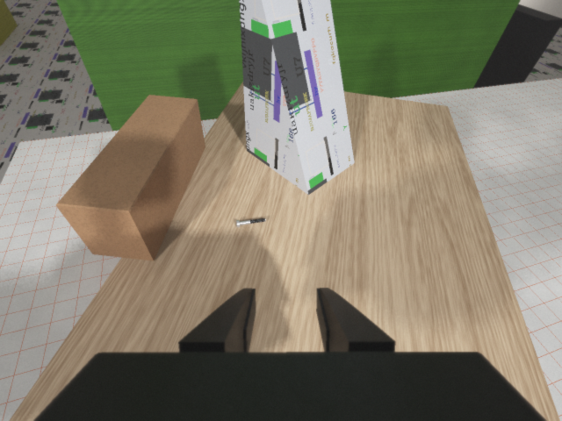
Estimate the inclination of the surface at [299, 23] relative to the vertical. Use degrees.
25°
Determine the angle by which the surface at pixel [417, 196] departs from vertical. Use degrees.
90°
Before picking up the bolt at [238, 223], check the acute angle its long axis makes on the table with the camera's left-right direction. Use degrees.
13°
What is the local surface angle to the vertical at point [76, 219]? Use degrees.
0°
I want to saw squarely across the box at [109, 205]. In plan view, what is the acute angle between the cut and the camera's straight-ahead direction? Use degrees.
85°
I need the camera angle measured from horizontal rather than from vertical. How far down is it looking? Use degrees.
48°
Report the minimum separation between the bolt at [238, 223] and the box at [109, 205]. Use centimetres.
4.8 centimetres
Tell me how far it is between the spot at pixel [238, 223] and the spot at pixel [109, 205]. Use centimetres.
8.4 centimetres
